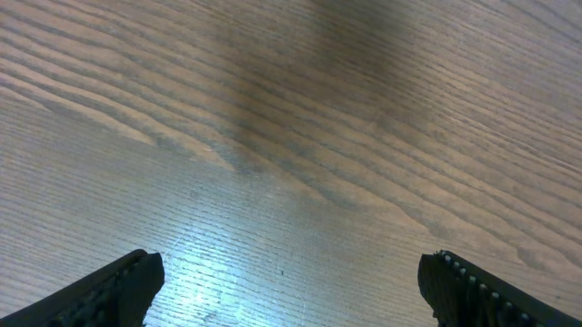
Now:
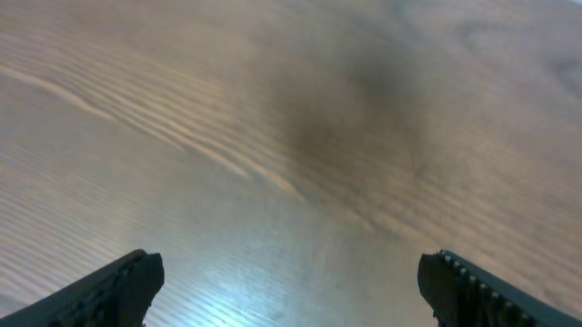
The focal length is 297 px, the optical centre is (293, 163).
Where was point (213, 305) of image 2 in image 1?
hidden
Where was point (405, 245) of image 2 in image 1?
[364, 215]
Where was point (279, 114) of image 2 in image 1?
[187, 49]
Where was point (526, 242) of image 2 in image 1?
[505, 198]
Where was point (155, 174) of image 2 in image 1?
[11, 150]
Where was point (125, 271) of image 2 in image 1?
on the gripper
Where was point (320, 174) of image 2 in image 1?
[252, 133]
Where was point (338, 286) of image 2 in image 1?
[284, 272]
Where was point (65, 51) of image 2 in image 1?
out of view
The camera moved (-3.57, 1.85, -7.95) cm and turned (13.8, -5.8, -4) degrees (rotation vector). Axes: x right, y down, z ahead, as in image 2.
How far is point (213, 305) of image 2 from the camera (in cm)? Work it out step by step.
In image 1: hidden, so can't triangulate
Estimated depth ≈ 27.6 cm
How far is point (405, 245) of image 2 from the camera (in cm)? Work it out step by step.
In image 1: (364, 215)
Lens distortion: small
Without the rotation = (364, 215) rotated by (-13.8, 5.8, 4) degrees = (397, 303)
Disparity in y = 303 - 245 = 58 px
Pixels from centre = 303 - 163 = 140 px
Depth = (focal length × move down - pixels from centre × move ahead) / disparity = (297 × 1.85 - 140 × (-7.95)) / 58 = (549.45 - (-1113)) / 58 = 1662.45 / 58 = 28.7 cm
